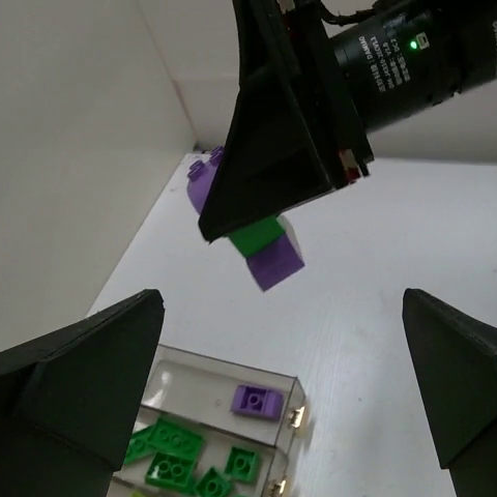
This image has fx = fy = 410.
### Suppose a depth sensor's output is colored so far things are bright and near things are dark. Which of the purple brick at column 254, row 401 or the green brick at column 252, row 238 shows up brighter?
the purple brick

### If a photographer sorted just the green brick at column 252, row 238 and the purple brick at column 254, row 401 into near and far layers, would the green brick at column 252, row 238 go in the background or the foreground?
the foreground

